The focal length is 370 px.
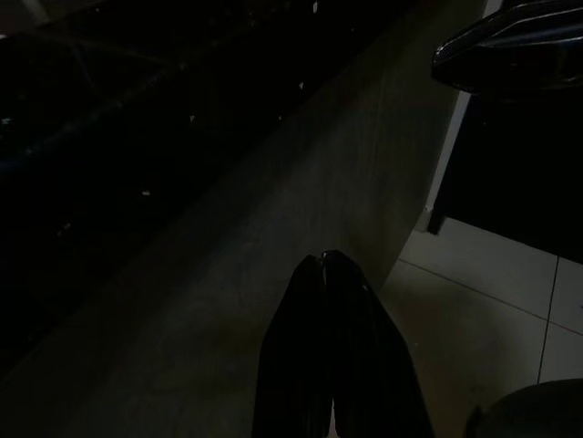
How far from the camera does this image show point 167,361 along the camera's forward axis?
0.204 m

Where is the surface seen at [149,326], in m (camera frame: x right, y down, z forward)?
(-0.069, 0.052, 0.178)

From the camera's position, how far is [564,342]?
0.870 metres

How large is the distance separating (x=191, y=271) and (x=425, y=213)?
1.017m

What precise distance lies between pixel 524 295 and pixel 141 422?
1021mm

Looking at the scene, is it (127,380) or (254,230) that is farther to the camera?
(254,230)

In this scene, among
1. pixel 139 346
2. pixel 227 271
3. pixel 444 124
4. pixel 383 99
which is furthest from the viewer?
pixel 444 124

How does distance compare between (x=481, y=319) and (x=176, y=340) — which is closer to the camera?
(x=176, y=340)

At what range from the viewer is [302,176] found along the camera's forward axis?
27.7 centimetres

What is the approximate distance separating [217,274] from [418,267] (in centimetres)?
90.7

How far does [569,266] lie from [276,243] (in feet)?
3.478

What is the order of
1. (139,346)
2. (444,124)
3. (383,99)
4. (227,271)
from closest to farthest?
(139,346)
(227,271)
(383,99)
(444,124)

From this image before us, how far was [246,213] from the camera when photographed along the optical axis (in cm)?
22.3

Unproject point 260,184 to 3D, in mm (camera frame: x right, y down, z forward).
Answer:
(-20, -20, 225)

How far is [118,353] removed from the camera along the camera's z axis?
0.537 feet

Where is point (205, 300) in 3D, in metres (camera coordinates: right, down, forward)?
(-0.052, 0.049, 0.217)

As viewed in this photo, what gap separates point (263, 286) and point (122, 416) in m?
0.127

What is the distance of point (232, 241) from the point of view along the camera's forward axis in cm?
22.1

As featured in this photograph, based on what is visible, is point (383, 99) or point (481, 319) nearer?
point (383, 99)

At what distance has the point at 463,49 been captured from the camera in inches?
5.42

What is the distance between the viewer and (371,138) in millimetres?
407

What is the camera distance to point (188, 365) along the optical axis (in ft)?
0.740

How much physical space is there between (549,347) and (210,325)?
93.7cm
